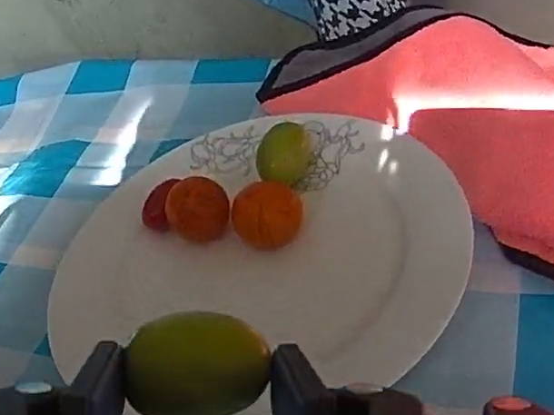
Input: Tell me whether the orange at <266, 210> has to head closer to the camera or farther from the camera to reach the green fruit at <195, 366>.
Output: Closer
Input: Express, in the camera's frame, the shift needed to bring the white plate at <367, 284> to the location of the orange at <266, 210>: left/right, up/down, forward/back. (Unit: mm)
Output: Left 42 mm, then up 32 mm, then forward 27 mm
Input: with the green fruit at <195, 366> as reference, is the orange at <266, 210> up or down in the image
Output: Up
Input: is a 60 mm opening between the fingers too small for the orange at <266, 210>? Write 1 for yes and 0 for no.
Output: 0
Input: To place the white plate at <367, 284> at the green fruit at <195, 366>, which direction across the image would it travel, left or right?
Output: Left
